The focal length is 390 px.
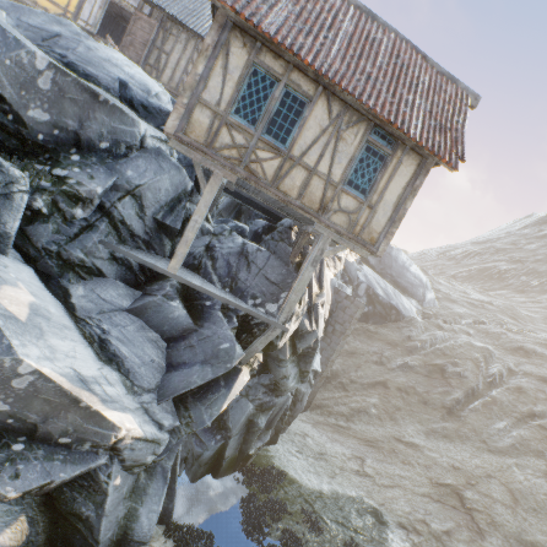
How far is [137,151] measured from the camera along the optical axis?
11.1 meters

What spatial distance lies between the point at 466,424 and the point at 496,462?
145 inches

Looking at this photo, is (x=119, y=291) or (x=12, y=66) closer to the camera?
(x=12, y=66)

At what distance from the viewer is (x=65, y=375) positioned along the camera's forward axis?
7874 millimetres

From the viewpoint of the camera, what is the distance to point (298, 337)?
14.8 m

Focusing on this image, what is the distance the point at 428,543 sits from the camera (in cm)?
1394

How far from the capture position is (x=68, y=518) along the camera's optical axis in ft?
28.0

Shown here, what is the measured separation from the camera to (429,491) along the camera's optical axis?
677 inches

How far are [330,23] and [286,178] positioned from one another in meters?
4.35

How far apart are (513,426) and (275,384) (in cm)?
1945

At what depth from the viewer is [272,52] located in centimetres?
1016

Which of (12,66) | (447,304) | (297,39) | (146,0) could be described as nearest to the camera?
(12,66)

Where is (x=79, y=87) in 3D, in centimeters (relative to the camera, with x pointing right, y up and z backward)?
(-407, 388, -944)

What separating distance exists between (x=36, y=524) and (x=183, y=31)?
2120cm

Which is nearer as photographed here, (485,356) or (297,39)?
(297,39)

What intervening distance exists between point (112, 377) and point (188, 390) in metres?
2.00

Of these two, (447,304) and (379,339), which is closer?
(379,339)

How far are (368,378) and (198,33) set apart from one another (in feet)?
75.7

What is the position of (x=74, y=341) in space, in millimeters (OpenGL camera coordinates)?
(-4251, -1534, -8868)

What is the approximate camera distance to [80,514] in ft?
28.0

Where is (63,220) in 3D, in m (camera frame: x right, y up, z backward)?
(-4.83, 1.16, -9.96)

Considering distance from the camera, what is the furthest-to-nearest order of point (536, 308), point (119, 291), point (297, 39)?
point (536, 308), point (119, 291), point (297, 39)

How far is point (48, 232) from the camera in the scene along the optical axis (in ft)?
31.9
